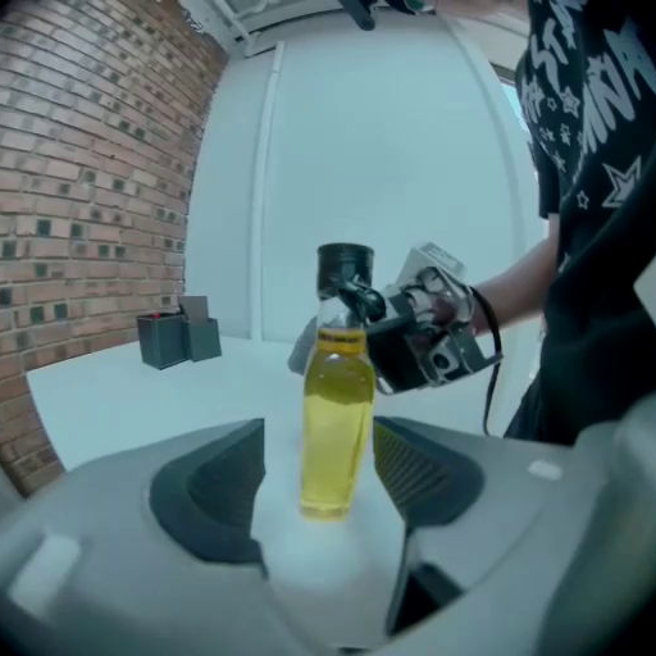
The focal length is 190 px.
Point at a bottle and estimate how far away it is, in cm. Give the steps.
Pixel: (338, 381)
Opposite edges: (305, 380), (374, 383)
Span in pixels = √((374 − 305)² + (383 − 380)²) = 69 px
True span ≈ 3.7 cm
Distance = focal length × true span / span in pixels = 190 × 3.7 / 69 = 10.2 cm
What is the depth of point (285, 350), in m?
0.574
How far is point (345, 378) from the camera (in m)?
0.095
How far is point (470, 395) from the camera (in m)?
0.304
